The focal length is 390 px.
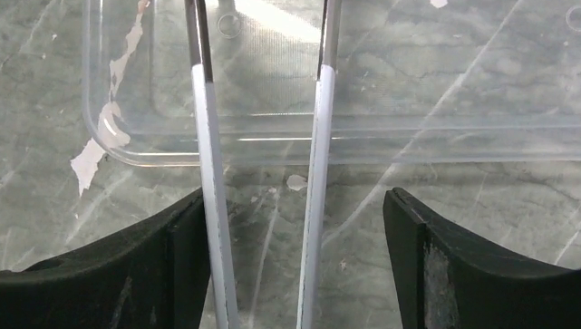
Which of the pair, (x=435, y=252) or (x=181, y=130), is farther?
(x=181, y=130)

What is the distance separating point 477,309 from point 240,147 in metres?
0.12

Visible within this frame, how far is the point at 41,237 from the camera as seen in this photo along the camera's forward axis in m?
0.17

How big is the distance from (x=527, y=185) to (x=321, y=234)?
86 mm

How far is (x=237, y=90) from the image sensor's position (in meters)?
0.16

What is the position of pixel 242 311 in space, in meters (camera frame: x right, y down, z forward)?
(-0.019, 0.059, 0.162)

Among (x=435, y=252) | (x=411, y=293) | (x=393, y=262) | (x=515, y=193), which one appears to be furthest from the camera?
(x=515, y=193)

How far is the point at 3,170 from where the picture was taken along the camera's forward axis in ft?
0.56

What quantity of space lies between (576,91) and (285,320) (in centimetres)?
15.1

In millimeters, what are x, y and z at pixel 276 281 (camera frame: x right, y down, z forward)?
(-5, 47, 161)

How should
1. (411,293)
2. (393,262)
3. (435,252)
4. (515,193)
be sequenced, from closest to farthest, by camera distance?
(435,252)
(411,293)
(393,262)
(515,193)

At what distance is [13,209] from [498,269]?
0.600ft

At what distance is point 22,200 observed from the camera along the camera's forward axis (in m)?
0.17

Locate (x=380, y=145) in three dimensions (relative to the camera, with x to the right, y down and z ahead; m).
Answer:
(0.037, -0.008, 0.158)

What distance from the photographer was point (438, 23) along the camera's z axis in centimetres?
15.6

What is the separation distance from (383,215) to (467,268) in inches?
3.37

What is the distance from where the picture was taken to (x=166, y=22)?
165mm

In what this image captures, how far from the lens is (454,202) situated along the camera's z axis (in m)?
0.15

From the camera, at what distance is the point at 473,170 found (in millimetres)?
155

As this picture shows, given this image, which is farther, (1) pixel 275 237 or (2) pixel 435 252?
(1) pixel 275 237

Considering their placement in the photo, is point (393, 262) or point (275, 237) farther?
point (275, 237)

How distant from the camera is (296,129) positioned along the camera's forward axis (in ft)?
0.53
